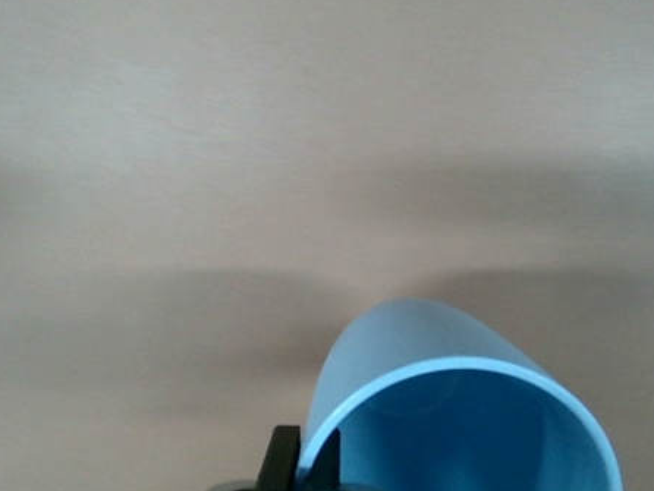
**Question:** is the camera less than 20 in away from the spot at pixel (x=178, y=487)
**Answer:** yep

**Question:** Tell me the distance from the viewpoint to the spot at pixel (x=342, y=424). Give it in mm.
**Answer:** About 221 mm from the camera.

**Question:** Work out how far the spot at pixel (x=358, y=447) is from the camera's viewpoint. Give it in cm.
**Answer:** Its depth is about 21.0 cm.

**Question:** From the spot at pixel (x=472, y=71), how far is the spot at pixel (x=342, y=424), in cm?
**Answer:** Looks like 17.3 cm.

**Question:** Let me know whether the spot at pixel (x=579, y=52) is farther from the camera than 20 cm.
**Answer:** yep

